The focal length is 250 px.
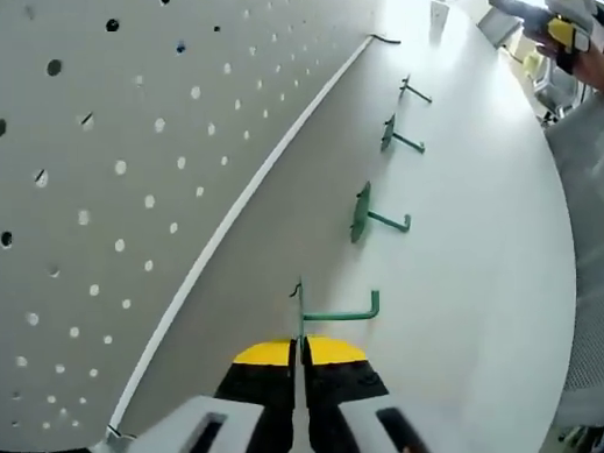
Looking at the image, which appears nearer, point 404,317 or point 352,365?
point 352,365

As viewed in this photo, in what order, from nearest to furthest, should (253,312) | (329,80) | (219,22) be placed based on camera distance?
(219,22)
(253,312)
(329,80)

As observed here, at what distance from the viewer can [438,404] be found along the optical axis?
11.1 centimetres

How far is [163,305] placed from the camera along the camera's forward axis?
13.6cm

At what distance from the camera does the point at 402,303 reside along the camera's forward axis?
0.483ft

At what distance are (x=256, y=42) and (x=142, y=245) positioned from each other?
0.440 ft

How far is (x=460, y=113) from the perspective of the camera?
9.55 inches

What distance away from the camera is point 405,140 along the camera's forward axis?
0.212 meters

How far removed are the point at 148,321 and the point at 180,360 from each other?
3.4cm

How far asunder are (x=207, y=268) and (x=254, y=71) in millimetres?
137

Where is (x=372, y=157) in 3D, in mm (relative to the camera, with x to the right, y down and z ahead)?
(63, -60, 206)

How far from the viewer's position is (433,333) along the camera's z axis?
0.135m

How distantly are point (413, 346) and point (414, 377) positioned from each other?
0.071 feet

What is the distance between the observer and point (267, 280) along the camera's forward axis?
0.522ft

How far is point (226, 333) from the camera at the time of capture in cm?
14.2

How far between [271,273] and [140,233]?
0.088m

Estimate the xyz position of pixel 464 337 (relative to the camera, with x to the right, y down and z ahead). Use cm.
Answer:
(11.3, 7.7, 13.0)

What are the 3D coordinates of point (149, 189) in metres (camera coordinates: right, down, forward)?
(-0.071, -0.017, 0.099)

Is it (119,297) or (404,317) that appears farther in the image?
(404,317)

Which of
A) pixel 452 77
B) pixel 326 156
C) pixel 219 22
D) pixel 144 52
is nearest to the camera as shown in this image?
pixel 144 52

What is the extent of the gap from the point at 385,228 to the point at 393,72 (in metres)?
0.261

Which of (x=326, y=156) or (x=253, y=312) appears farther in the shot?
(x=326, y=156)

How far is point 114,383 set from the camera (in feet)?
0.328
